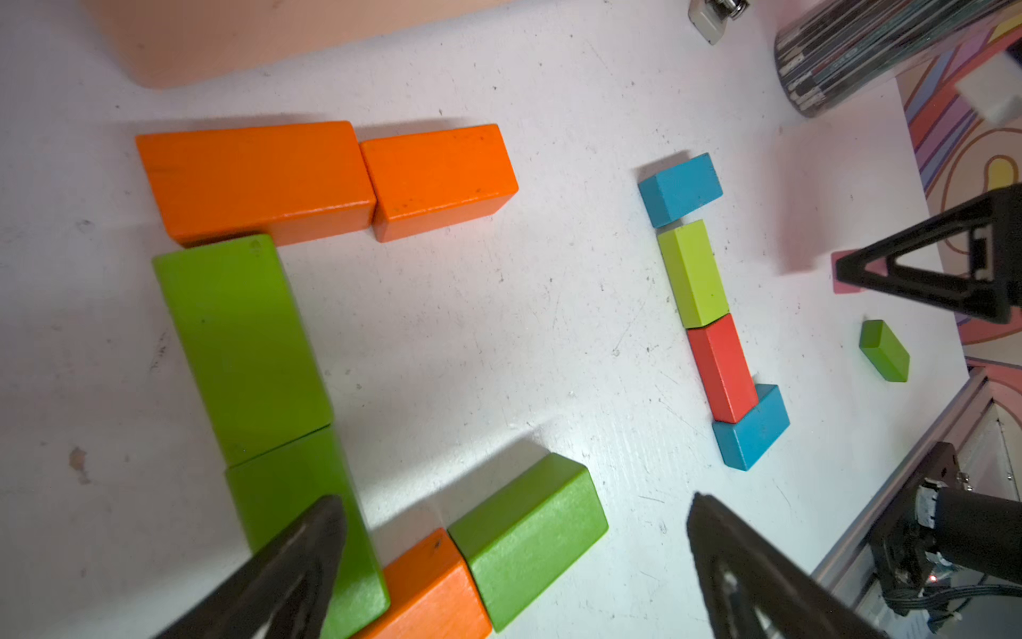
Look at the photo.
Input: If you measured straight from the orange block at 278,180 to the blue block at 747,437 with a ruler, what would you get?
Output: Roughly 10.8 inches.
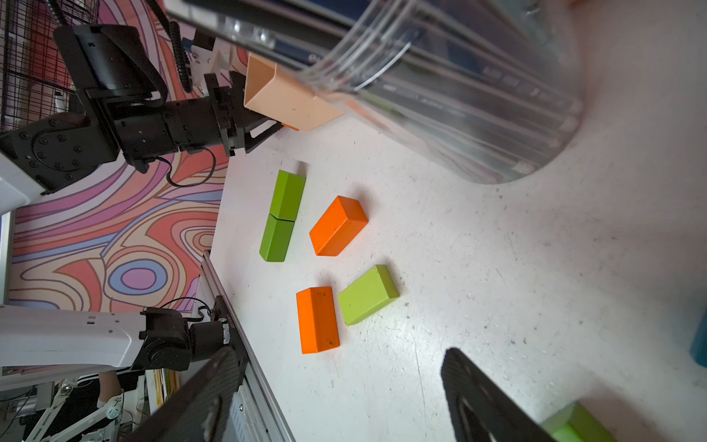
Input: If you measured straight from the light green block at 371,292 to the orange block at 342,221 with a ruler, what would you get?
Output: Roughly 2.6 inches.
